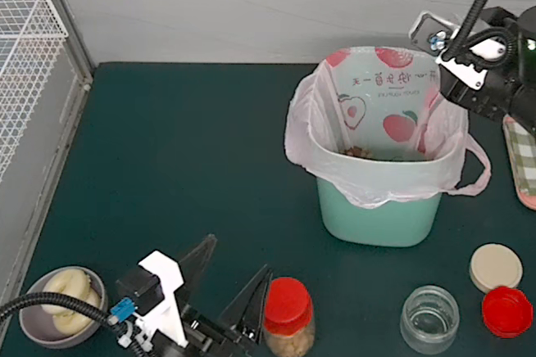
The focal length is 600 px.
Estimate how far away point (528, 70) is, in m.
0.507
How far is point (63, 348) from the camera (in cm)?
80.7
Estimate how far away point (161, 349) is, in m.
0.574
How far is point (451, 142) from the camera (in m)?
0.790
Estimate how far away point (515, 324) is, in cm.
88.2
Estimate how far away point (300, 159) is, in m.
0.859
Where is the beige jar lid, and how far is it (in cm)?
(494, 264), 94.2 cm
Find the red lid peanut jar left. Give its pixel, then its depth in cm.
(287, 318), 77.0 cm
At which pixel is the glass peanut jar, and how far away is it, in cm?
(430, 315), 90.4 cm
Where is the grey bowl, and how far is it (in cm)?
(40, 326), 85.4 cm
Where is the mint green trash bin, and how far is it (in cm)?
(410, 221), 93.3 cm
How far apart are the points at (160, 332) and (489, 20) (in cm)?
44.6
